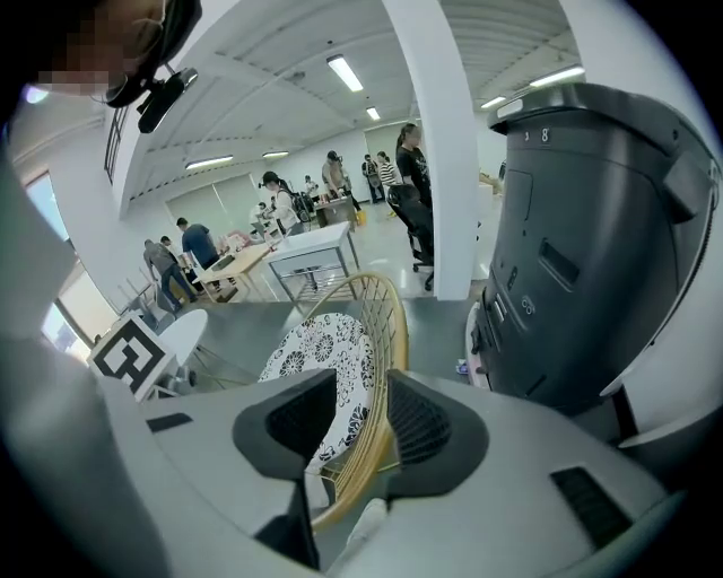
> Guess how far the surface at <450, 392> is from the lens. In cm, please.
I'd say 6.8 centimetres.
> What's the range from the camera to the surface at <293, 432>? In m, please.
I'd estimate 0.065 metres.
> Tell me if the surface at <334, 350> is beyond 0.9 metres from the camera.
no
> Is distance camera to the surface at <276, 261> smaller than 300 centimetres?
yes
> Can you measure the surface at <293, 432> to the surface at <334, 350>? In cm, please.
Roughly 39.1 centimetres in a straight line.
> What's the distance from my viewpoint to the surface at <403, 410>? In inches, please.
I'd say 3.2 inches.
